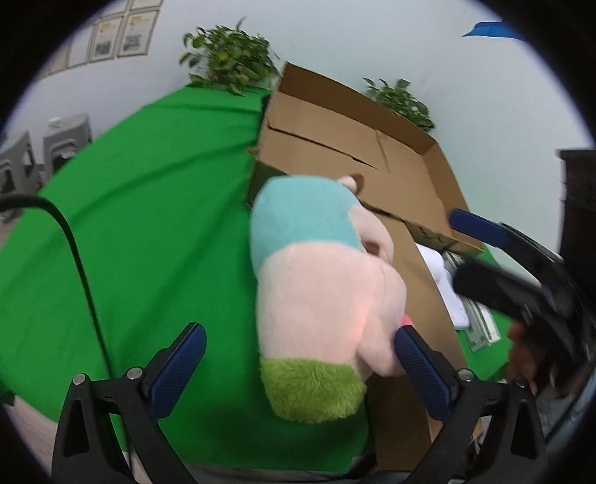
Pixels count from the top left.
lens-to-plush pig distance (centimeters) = 10.3
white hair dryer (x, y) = not found
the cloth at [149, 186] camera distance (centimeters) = 19.8
